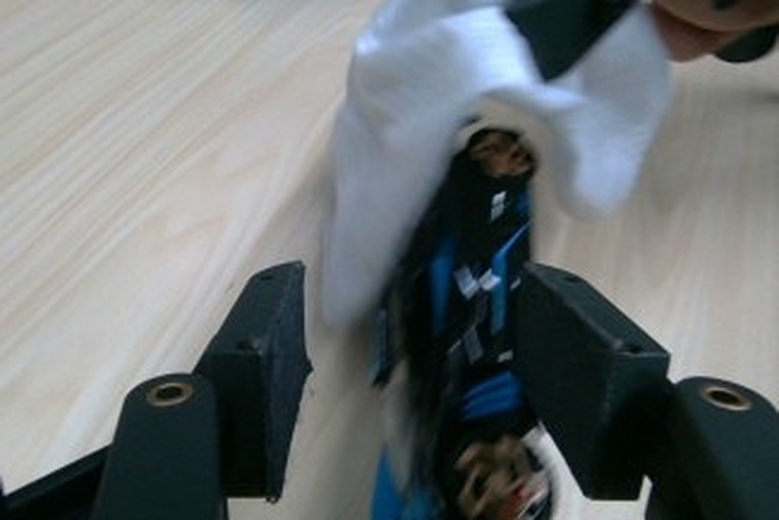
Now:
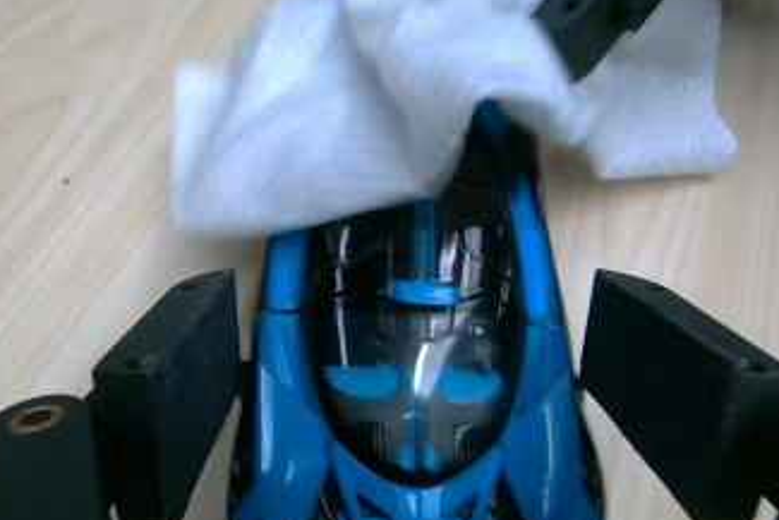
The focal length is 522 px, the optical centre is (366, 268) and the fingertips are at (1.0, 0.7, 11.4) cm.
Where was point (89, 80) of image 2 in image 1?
[238, 205]
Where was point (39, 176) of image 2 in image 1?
[209, 281]
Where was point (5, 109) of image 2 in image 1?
[180, 226]
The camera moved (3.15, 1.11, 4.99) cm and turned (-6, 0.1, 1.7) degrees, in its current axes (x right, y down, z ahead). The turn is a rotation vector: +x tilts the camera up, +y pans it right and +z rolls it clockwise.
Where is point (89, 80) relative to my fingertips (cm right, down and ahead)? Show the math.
Same point in image 1: (238, 205)
Lens distortion: small
Without the rotation = (238, 205) rotated by (6, -0.1, -1.7) degrees = (232, 153)
Disparity in x = 232 - 89 = 143 px
Pixels from centre = 232 - 366 = -134 px
Depth = (focal length × move right - pixels from centre × move ahead) / disparity = (522 × 3.15 - (-134) × 4.99) / 143 = (1644.3 - (-668.66)) / 143 = 2312.96 / 143 = 16.2 cm
Right of the camera = (x - centre x) × depth / focal length = (89 - 366) × 16.2 / 522 = -8.6 cm
Down from the camera = (y - centre y) × depth / focal length = (80 - 268) × 16.2 / 522 = -5.8 cm
From the fingertips = (right, down, depth) - fingertips = (-8.6, -5.8, 16.2) - (1.0, 0.7, 11.4) = (-9.6, -6.5, 4.8) cm
Would closing now pinch that exact spot? no
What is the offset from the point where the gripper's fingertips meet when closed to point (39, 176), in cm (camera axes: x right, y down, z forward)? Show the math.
Same point in image 1: (209, 281)
Lens distortion: small
Without the rotation = (209, 281) rotated by (6, -0.1, -1.7) degrees = (207, 231)
Disparity in x = 207 - 39 = 168 px
Pixels from centre = 207 - 366 = -159 px
Depth = (focal length × move right - pixels from centre × move ahead) / disparity = (522 × 3.15 - (-159) × 4.99) / 168 = (1644.3 - (-793.41)) / 168 = 2437.71 / 168 = 14.5 cm
Right of the camera = (x - centre x) × depth / focal length = (39 - 366) × 14.5 / 522 = -9.1 cm
Down from the camera = (y - centre y) × depth / focal length = (176 - 268) × 14.5 / 522 = -2.6 cm
From the fingertips = (right, down, depth) - fingertips = (-9.1, -2.6, 14.5) - (1.0, 0.7, 11.4) = (-10.1, -3.3, 3.1) cm
Would closing now pinch that exact spot? no
